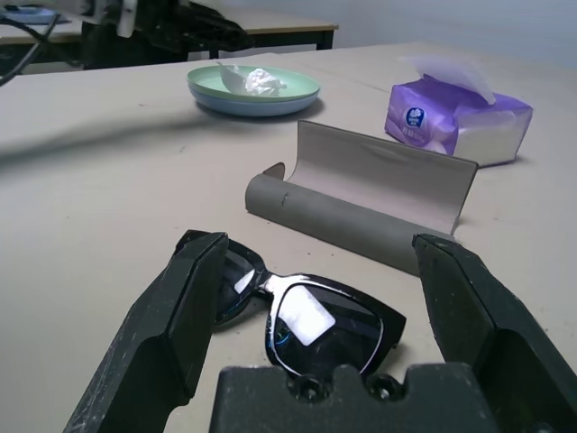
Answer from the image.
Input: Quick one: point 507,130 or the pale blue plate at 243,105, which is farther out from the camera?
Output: the pale blue plate at 243,105
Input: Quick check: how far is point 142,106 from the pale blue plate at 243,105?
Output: approx. 5.7 in
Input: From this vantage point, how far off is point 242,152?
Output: approx. 14.6 in
